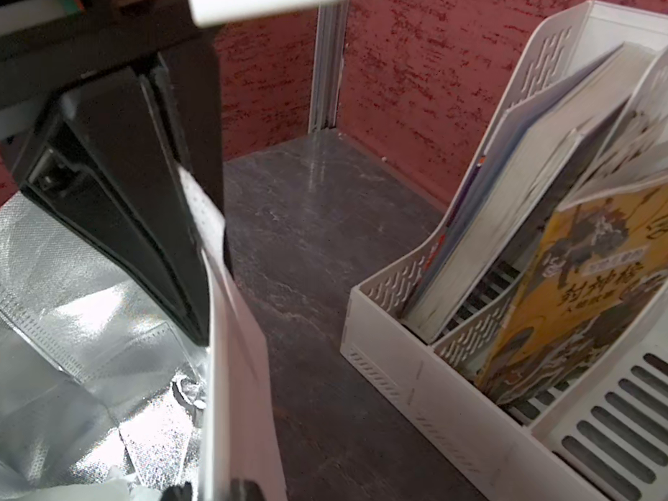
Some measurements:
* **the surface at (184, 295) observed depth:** 138 mm
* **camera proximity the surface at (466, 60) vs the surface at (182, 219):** the surface at (182, 219)
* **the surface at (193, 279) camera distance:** 132 mm
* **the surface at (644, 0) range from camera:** 503 mm
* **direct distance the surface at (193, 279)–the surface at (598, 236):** 311 mm
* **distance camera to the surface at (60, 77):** 96 mm
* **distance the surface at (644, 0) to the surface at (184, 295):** 521 mm
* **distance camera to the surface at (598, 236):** 368 mm
